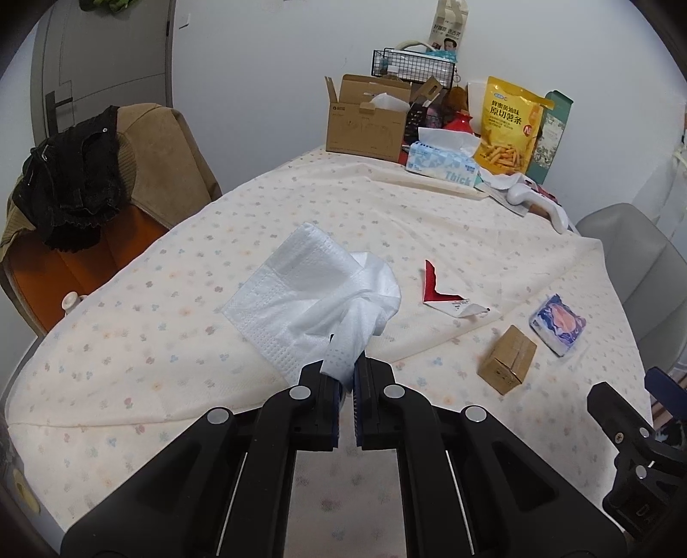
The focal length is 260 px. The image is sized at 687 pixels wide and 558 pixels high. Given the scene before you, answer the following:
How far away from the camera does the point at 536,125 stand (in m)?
0.516

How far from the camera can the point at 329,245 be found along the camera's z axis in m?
0.109

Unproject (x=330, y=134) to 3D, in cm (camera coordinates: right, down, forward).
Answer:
(-2.7, -29.5, 50.1)

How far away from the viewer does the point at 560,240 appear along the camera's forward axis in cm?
32.9

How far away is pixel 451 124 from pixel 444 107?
0.866 feet

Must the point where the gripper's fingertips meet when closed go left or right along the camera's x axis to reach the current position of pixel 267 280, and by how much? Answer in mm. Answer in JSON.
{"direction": "left", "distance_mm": 34}

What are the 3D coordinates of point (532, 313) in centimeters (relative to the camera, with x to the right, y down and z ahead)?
(20.5, 4.3, 23.2)

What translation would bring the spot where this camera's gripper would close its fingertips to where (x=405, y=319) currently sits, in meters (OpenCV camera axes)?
(0.051, 0.001, 0.079)

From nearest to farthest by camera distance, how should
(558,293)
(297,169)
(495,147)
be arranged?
1. (558,293)
2. (297,169)
3. (495,147)

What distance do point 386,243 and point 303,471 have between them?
23.7 centimetres

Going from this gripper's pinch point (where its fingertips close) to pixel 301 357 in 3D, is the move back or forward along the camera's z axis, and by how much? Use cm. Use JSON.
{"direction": "back", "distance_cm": 1.8}

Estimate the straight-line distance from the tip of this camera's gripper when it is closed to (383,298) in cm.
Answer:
3.4

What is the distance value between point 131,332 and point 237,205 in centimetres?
21.1

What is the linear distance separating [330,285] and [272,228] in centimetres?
20.0

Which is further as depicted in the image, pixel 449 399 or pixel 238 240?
pixel 238 240

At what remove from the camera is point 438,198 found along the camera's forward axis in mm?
402

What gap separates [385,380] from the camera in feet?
0.286

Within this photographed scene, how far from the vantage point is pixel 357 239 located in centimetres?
29.0

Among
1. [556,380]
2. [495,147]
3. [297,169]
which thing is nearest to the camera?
[556,380]

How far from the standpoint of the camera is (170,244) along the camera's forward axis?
241mm

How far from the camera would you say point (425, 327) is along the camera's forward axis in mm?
201

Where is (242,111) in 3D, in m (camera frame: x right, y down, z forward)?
(-0.480, -0.775, 1.017)

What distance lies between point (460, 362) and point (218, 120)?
144.7 centimetres

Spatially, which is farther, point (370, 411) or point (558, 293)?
point (558, 293)

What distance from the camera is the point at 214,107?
3.424 ft

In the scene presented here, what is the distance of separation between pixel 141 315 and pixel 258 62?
3.882 ft

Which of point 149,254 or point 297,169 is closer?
point 149,254
